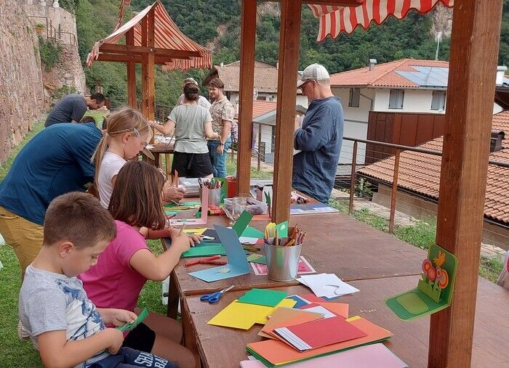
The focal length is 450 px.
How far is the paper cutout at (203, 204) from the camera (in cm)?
231.1
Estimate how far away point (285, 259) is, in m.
1.497
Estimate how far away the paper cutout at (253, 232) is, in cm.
209.1
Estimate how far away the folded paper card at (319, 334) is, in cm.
112.0
